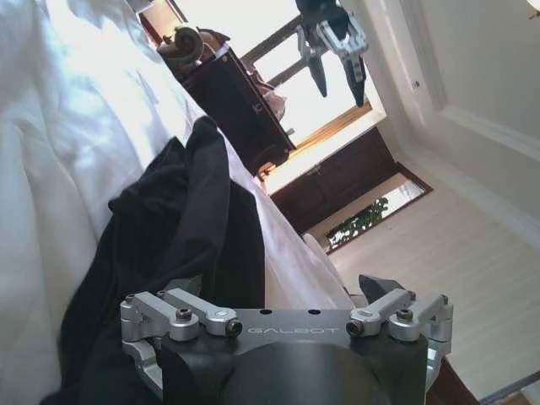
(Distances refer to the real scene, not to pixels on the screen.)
Kindly provide the distance between the spot at <521, 255> and the spot at <534, 203>. Answer in a sentence.
A straight line from the spot at <521, 255> to the spot at <534, 203> would be 0.53 m long.
The spot at <521, 255> further away than the spot at <402, 223>? (Y/N)
N
Is the spot at <287, 164> at less than 6.7 m from the camera? (Y/N)
Y
